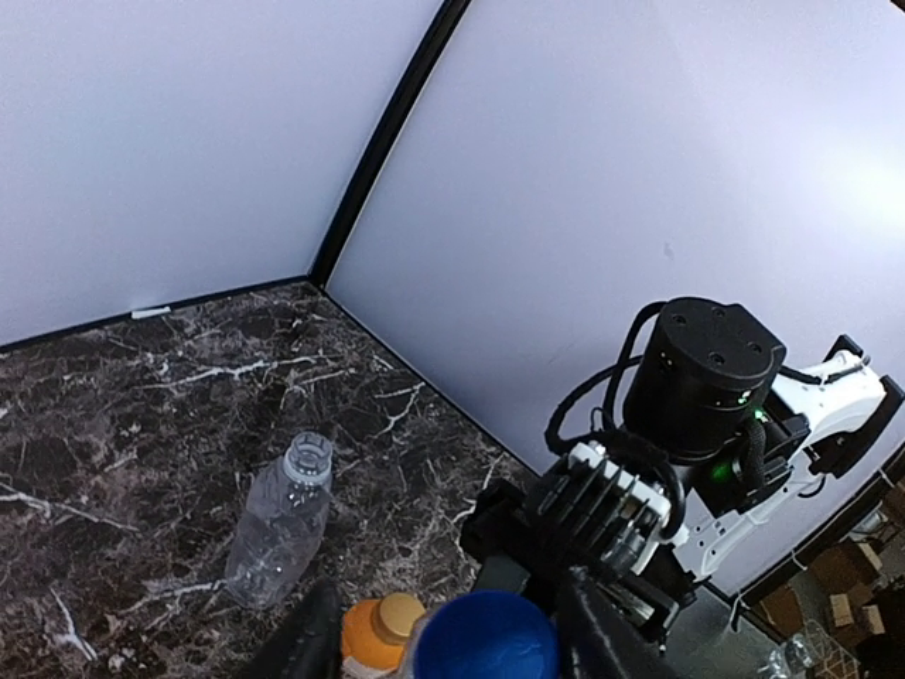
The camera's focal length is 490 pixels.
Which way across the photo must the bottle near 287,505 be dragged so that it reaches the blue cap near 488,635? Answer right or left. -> right
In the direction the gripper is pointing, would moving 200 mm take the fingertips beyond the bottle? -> yes
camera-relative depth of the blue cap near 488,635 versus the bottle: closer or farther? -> closer
